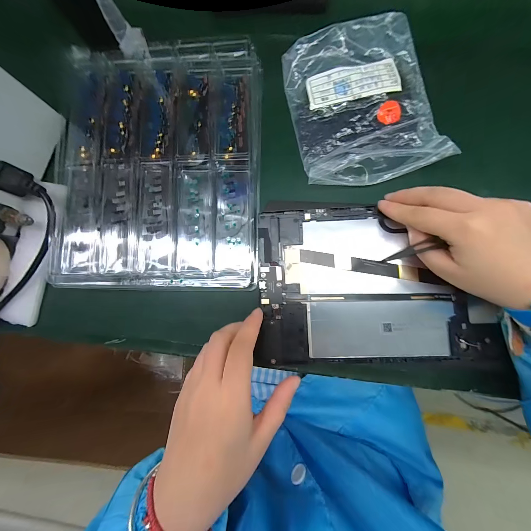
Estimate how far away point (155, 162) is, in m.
0.238
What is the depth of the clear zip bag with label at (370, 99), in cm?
24.6
